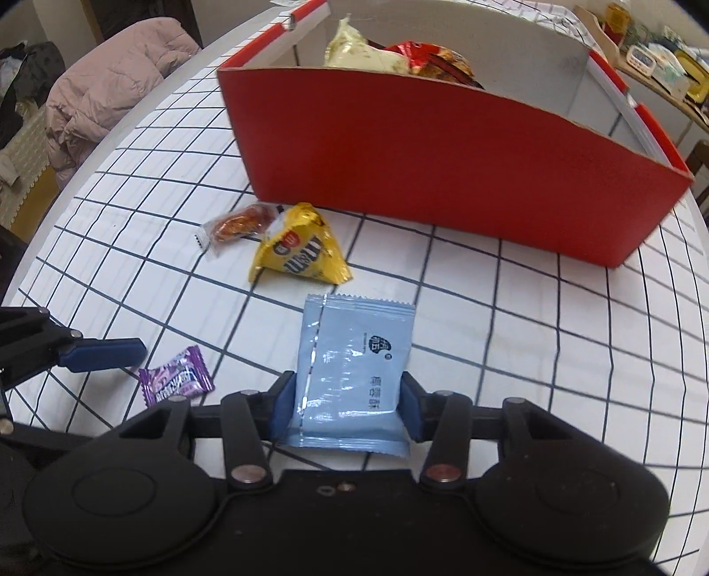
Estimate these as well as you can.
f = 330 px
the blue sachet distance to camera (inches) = 5.5
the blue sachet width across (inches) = 1.8
